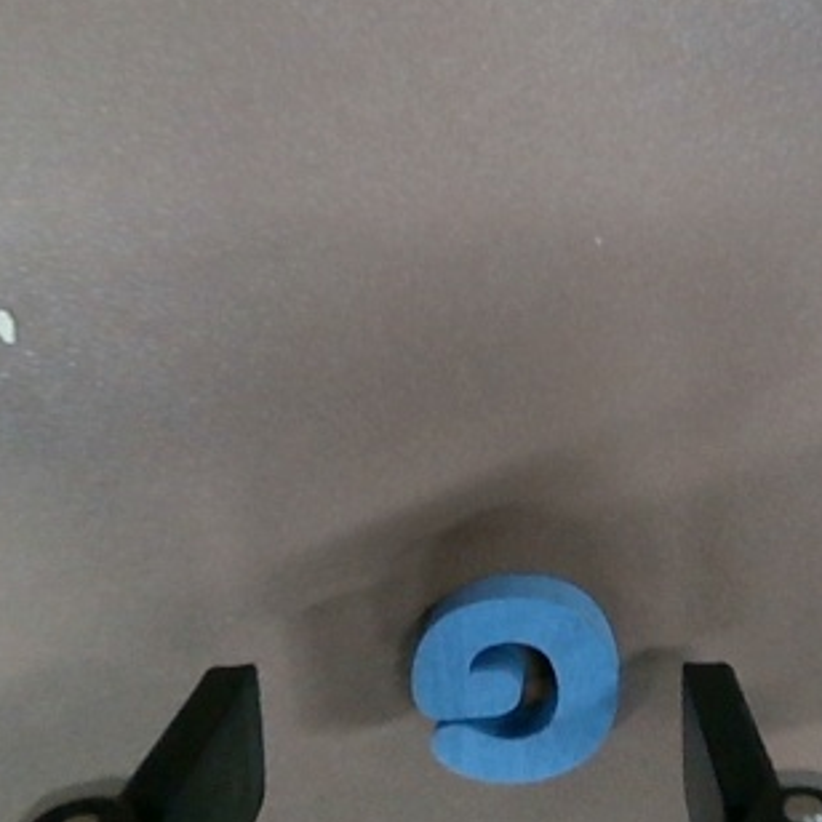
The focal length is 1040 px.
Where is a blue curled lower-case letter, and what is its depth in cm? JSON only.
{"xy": [519, 679], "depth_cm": 15.7}
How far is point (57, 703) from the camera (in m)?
0.17
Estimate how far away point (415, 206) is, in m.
0.15
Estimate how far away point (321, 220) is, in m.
0.15
